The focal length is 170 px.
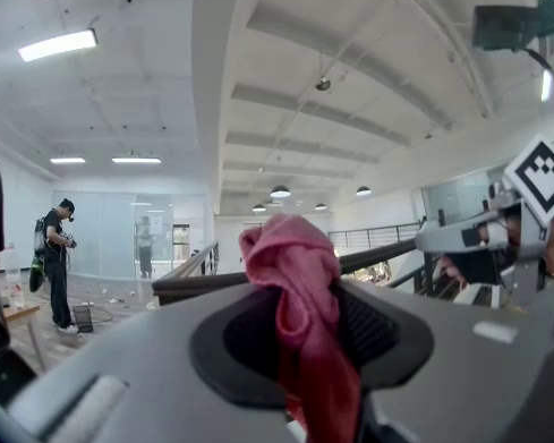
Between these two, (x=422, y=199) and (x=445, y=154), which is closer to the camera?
(x=445, y=154)

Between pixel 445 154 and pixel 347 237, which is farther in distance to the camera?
pixel 347 237

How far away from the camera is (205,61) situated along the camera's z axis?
0.705m

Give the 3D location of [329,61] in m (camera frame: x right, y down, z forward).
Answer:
(0.709, -2.380, 1.764)

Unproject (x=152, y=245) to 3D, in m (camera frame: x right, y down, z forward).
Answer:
(-3.364, 0.728, 4.217)

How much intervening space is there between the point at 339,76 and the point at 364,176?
4828 mm

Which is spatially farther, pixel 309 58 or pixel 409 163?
pixel 409 163

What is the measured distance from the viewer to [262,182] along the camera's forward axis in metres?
6.411

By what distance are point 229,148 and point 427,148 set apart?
20.380ft

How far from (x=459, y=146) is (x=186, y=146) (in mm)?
7855

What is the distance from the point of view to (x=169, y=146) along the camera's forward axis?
160.27 inches

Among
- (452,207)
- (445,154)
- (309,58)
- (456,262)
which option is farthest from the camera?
(452,207)

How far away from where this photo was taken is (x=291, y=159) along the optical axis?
539.3cm

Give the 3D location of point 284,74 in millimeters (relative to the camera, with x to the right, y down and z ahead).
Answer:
(51, -2460, 2204)

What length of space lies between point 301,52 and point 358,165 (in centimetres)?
525.2

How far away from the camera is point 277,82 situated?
240.1 centimetres

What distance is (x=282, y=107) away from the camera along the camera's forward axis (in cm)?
287.2

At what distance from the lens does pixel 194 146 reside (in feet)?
13.982

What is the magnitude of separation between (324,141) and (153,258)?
581.9cm

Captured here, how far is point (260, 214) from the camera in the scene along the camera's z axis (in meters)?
6.660

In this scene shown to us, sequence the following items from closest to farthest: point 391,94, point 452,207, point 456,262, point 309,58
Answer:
1. point 456,262
2. point 309,58
3. point 391,94
4. point 452,207

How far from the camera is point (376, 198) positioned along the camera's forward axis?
227.72 inches

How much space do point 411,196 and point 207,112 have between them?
20.336ft
